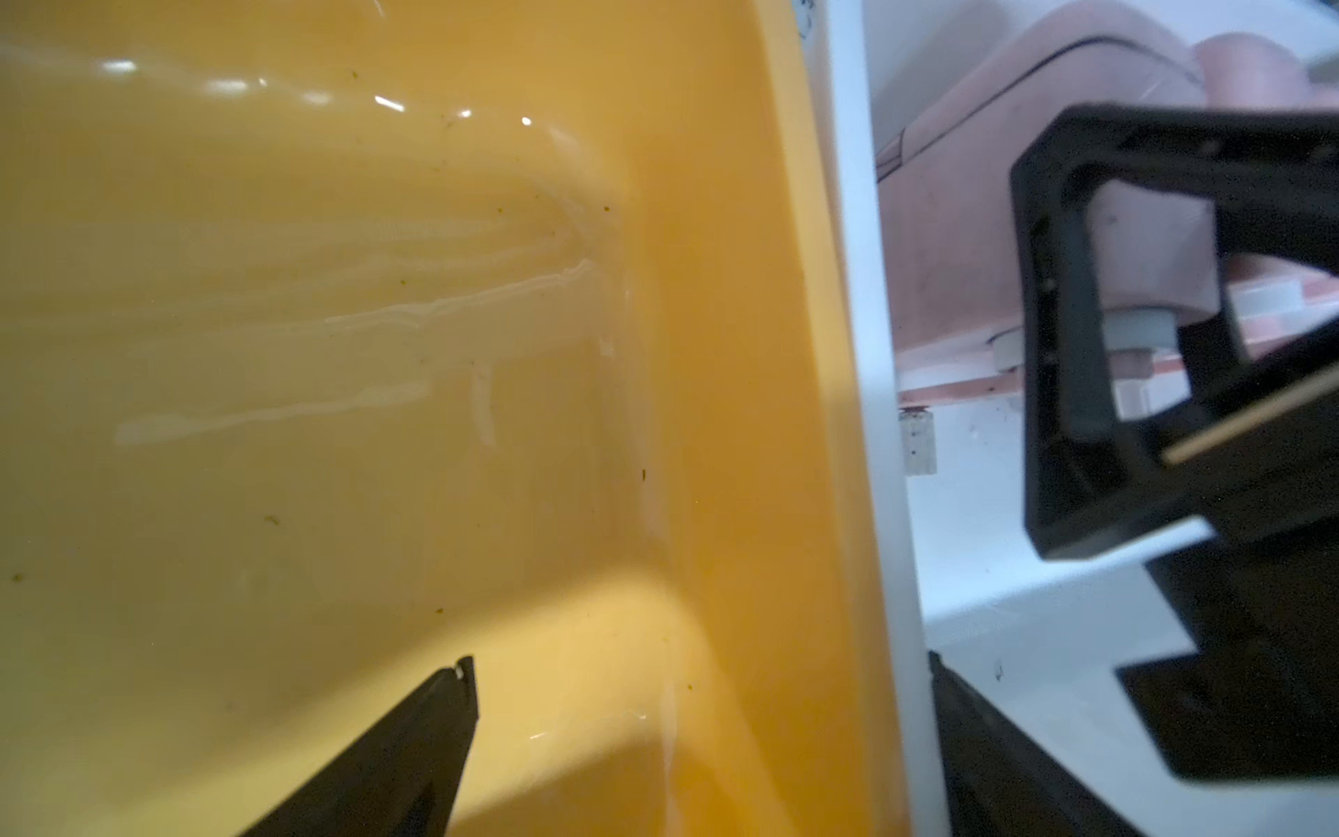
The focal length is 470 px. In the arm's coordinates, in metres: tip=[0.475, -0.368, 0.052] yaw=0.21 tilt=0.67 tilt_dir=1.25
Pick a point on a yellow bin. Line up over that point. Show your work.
Yellow bin: at (429, 381)
Where the gripper would land: (638, 636)
Gap right in the picture ≈ -0.052 m
Gap up in the picture ≈ 0.062 m
Picture right, in the arm's axes = (cos(yaw), sin(yaw)) = (cos(0.21), sin(0.21)) = (0.978, 0.208)
Picture up, in the arm's axes = (-sin(yaw), cos(yaw)) = (-0.208, 0.978)
Move = gap right × picture right + gap up × picture up = -0.052 × (0.978, 0.208) + 0.062 × (-0.208, 0.978) = (-0.064, 0.050) m
Target = tip + move = (0.475, -0.368) + (-0.064, 0.050) = (0.411, -0.318) m
Length of the move = √((-0.064)² + 0.050²) = 0.081 m
Lined up before the move (within 0.02 m)? 0.081 ≥ 0.02, so no
